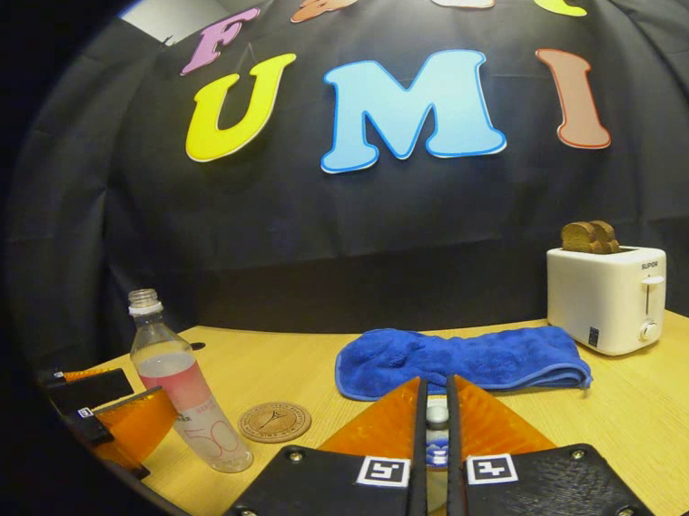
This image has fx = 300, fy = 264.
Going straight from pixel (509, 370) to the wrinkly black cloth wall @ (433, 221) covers 31.8 centimetres.
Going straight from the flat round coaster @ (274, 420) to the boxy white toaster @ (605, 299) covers 42.2 centimetres.
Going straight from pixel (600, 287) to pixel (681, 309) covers 39.0 centimetres.
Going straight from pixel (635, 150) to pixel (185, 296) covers 115.8 centimetres.
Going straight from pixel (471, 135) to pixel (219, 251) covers 58.9 centimetres.
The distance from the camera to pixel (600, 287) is 25.3 centimetres.
